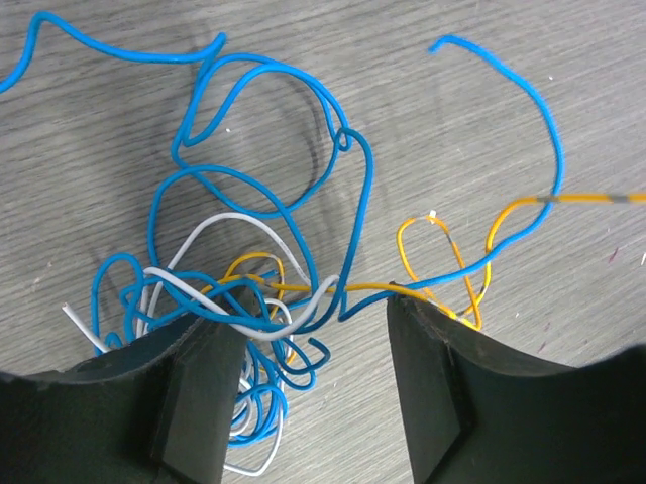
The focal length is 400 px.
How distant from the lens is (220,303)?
119 millimetres

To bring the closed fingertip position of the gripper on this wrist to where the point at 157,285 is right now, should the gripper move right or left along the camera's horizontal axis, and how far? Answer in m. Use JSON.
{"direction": "left", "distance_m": 0.053}

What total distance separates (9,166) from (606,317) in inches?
13.03

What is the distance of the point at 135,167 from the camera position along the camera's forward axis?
0.402ft

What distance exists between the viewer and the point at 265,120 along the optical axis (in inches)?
5.24

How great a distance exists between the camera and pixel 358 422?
0.675ft

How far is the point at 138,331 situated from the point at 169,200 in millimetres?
46

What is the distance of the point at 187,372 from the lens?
8.2 centimetres

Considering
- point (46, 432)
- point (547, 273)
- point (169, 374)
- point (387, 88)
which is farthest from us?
point (547, 273)

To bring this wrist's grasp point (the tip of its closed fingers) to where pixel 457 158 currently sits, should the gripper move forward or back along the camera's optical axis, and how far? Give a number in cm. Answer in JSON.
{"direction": "forward", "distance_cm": 2.1}

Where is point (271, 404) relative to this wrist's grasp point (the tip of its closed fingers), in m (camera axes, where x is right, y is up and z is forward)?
(-0.018, -0.046, 0.009)

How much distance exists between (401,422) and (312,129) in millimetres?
168

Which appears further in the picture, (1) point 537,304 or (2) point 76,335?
(1) point 537,304

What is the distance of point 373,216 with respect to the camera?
164mm

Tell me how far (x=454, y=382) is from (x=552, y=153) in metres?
0.163

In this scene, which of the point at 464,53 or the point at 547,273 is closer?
the point at 464,53

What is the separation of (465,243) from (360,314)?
0.062m

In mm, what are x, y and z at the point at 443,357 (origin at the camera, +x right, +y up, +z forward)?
(25, -23, 82)

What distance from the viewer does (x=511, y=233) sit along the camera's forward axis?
0.200 m

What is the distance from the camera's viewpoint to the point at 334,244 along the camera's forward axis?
16.1 centimetres

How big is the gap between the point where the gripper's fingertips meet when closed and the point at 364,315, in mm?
41

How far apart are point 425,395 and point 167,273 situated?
83 mm

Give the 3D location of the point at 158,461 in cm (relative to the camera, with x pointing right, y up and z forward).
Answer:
(-3.0, -3.9, 7.1)

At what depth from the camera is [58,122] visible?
0.111 m

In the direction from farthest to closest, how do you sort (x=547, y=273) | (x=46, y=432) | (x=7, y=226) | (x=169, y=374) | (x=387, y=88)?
(x=547, y=273)
(x=387, y=88)
(x=7, y=226)
(x=169, y=374)
(x=46, y=432)

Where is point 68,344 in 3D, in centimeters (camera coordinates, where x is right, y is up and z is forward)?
(-8.7, -3.4, 13.3)
